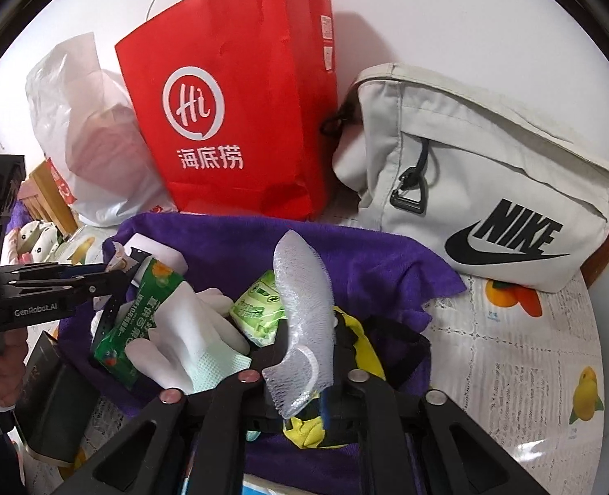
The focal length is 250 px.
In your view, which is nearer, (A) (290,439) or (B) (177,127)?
(A) (290,439)

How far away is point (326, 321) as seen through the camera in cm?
8.9

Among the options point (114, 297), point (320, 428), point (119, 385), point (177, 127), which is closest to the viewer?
point (320, 428)

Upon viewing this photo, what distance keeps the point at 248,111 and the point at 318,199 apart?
121mm

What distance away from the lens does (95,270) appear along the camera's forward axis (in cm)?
17.7

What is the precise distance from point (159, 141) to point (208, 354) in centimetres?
26.6

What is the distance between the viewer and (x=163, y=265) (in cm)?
22.1

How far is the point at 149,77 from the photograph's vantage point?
0.632ft

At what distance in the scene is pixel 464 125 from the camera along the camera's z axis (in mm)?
151

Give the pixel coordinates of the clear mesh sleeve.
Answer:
[304,307]

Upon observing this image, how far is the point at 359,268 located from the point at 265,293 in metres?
0.091

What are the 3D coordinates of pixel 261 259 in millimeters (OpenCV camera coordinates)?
(-43, 12, 255)

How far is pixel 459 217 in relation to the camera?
7.17 inches

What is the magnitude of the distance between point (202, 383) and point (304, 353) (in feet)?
0.292

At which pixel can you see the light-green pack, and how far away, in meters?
(258, 311), 0.164 meters

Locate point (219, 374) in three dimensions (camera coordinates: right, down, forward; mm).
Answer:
(-50, 74, 129)

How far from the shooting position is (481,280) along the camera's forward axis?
0.219 m

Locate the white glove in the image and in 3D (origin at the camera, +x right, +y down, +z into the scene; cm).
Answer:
(191, 335), at (-6.9, 5.3, 13.7)

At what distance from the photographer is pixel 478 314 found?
0.635 feet

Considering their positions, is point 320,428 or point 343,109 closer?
point 320,428
